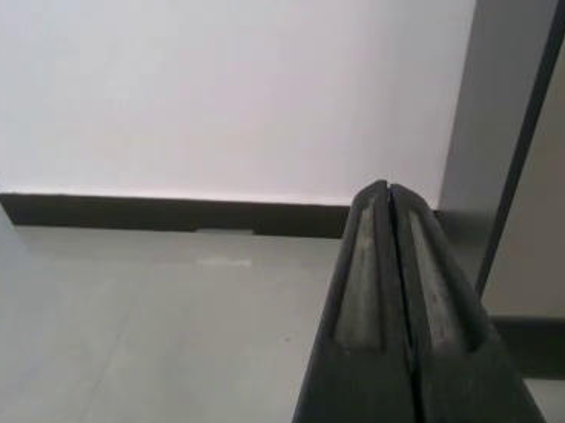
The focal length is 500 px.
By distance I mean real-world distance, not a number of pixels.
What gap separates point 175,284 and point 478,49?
484 mm

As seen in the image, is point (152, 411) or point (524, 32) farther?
point (152, 411)

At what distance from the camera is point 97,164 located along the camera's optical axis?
0.73 metres

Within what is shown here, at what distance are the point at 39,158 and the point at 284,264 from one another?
1.206 ft

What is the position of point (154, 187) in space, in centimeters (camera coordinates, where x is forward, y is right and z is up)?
(74.5, -17.9, 3.3)

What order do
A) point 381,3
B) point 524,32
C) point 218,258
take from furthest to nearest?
point 218,258 → point 381,3 → point 524,32

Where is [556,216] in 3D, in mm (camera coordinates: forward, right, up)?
(366, 214, -4)

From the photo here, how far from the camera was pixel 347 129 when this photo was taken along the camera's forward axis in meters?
0.63

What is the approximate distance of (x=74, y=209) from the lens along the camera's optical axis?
0.79 metres

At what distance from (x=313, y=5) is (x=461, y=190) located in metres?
0.25

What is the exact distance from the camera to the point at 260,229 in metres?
0.76

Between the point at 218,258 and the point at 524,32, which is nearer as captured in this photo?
the point at 524,32

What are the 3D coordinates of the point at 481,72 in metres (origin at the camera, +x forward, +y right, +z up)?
(0.449, 0.186, 0.130)

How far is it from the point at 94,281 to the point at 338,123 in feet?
1.31

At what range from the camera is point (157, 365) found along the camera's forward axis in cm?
61.8

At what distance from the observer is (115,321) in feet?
2.21

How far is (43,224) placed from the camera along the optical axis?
2.670 ft

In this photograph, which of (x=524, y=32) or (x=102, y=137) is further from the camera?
(x=102, y=137)

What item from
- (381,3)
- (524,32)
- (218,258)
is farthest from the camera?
(218,258)

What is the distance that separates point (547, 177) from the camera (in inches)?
13.39

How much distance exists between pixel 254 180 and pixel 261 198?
34 millimetres

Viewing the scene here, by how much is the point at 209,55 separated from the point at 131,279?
0.33 meters

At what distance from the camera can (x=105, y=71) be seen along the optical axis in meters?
0.63
